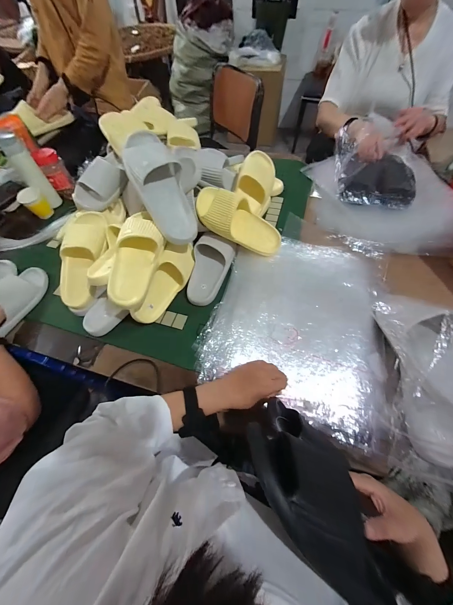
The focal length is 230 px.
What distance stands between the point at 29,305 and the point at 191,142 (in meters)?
0.636

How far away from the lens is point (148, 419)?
348 mm

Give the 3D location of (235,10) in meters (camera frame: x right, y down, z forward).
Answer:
(0.062, -1.911, 1.537)

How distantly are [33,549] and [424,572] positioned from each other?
419 mm

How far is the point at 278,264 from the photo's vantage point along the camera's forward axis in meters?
0.604

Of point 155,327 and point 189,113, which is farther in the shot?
point 189,113

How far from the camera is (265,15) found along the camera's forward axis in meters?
1.528

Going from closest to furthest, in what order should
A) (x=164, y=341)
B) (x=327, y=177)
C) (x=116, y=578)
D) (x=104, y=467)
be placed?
(x=116, y=578), (x=104, y=467), (x=164, y=341), (x=327, y=177)

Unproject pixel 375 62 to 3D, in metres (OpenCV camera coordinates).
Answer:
(0.507, -0.819, 0.800)

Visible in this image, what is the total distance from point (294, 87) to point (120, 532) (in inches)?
102.97

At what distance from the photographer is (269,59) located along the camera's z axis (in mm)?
1594

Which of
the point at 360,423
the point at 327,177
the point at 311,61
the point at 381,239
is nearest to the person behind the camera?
the point at 360,423

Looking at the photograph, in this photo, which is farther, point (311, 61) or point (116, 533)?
point (311, 61)

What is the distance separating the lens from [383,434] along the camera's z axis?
45.0 cm

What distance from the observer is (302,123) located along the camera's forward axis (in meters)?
1.760

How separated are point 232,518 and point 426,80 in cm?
135.4

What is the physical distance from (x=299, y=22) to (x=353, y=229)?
201.1cm

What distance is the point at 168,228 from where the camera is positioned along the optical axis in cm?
54.5

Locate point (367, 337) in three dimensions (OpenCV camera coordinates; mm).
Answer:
(315, 79, 524)

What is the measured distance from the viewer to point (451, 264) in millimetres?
616

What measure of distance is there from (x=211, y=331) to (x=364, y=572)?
412 millimetres

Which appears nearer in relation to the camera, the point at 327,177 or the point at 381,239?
the point at 381,239

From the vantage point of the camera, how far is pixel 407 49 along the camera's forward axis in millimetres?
765
